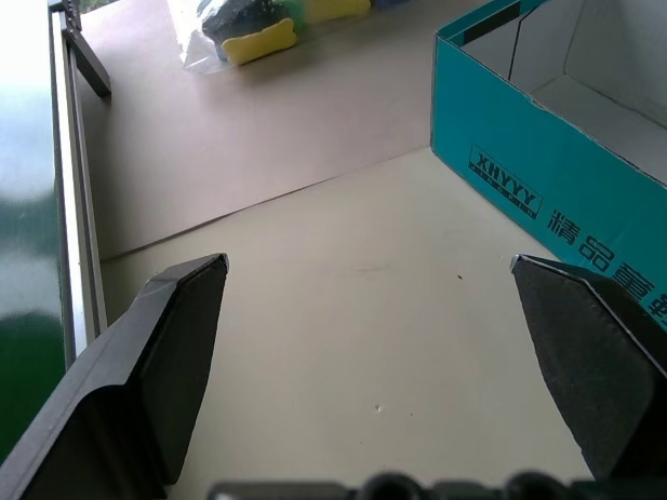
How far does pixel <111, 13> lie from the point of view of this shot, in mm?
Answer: 518 millimeters.
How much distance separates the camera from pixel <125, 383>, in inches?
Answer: Somewhere near 2.3 inches.
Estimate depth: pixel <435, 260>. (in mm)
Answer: I'd say 256 millimeters.
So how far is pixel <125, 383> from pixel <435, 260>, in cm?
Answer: Roughly 21.7 centimeters.
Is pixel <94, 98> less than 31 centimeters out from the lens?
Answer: no
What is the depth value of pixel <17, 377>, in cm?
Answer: About 18.1 centimeters.
